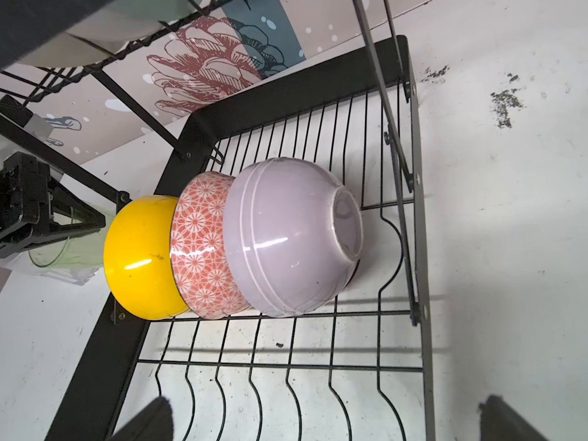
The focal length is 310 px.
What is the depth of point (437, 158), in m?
0.30
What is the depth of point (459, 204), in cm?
27.1
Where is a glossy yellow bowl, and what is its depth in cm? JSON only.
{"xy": [137, 242], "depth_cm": 25.1}
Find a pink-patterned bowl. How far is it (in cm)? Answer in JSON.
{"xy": [205, 282], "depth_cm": 22.2}
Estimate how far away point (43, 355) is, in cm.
41.9
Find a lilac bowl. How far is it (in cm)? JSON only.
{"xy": [292, 222], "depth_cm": 19.3}
